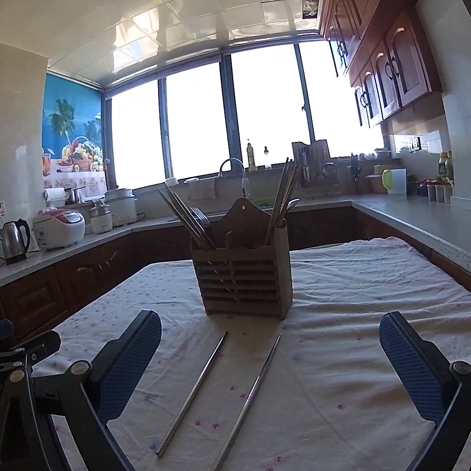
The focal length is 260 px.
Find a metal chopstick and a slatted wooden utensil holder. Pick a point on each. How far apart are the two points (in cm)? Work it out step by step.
Metal chopstick: pixel (209, 363), depth ~ 29.0 cm
Slatted wooden utensil holder: pixel (245, 277), depth ~ 39.3 cm
Difference in the image plane ~ 10.2 cm
Depth difference = 39.3 - 29.0 = 10.3 cm
Distance = sqrt(difference in the image plane**2 + depth difference**2) = sqrt(10.2**2 + 10.3**2) = 14.5 cm
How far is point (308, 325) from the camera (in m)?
0.360
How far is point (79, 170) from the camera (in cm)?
184.4
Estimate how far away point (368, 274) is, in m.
0.503
